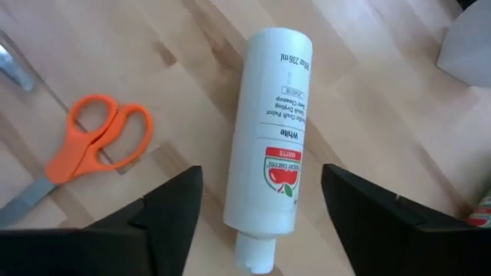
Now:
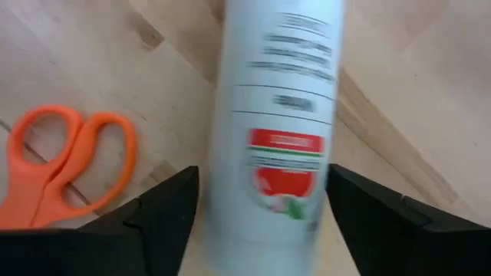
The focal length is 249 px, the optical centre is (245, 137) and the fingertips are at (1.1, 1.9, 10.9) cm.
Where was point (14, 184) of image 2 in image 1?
[68, 143]
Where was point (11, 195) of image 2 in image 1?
[65, 150]
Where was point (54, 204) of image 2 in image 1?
[90, 160]
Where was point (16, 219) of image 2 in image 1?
[65, 166]
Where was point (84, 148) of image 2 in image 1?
[116, 126]
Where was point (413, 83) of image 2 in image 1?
[340, 113]
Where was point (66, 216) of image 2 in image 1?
[97, 170]
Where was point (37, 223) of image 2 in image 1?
[78, 171]
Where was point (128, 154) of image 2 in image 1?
[146, 134]
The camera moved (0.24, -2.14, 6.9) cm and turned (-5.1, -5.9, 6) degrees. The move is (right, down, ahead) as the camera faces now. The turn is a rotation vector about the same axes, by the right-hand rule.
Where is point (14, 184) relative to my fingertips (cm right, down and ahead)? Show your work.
Match in image 1: (68, 143)
Lens distortion: small
With the camera's turn undone = (68, 143) rotated by (5.1, 5.9, -6) degrees = (105, 137)
Parallax in x = 105 - 14 = 91 px
Pixels from centre = 105 - 245 = -140 px
Depth = (focal length * move right - pixels from centre * move ahead) / parallax = (249 * 0.24 - (-140) * 6.9) / 91 = (59.76 - (-966)) / 91 = 1025.76 / 91 = 11.3 cm
Right of the camera = (x - centre x) * depth / focal length = (14 - 245) * 11.3 / 249 = -10.5 cm
Down from the camera = (y - centre y) * depth / focal length = (184 - 137) * 11.3 / 249 = 2.1 cm
From the fingertips = (right, down, depth) - fingertips = (-10.5, 2.1, 11.3) - (1.1, 1.9, 10.9) = (-11.6, 0.2, 0.4) cm
Would closing now pinch that exact spot? no
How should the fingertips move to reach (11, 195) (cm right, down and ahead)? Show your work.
Match in image 1: (65, 150)
Lens distortion: small
With the camera's turn undone = (65, 150) rotated by (5.1, 5.9, -6) degrees = (103, 144)
Parallax in x = 103 - 11 = 92 px
Pixels from centre = 103 - 245 = -142 px
Depth = (focal length * move right - pixels from centre * move ahead) / parallax = (249 * 0.24 - (-142) * 6.9) / 92 = (59.76 - (-979.8)) / 92 = 1039.56 / 92 = 11.3 cm
Right of the camera = (x - centre x) * depth / focal length = (11 - 245) * 11.3 / 249 = -10.6 cm
Down from the camera = (y - centre y) * depth / focal length = (195 - 137) * 11.3 / 249 = 2.6 cm
From the fingertips = (right, down, depth) - fingertips = (-10.6, 2.6, 11.3) - (1.1, 1.9, 10.9) = (-11.7, 0.7, 0.4) cm
Would closing now pinch that exact spot? no
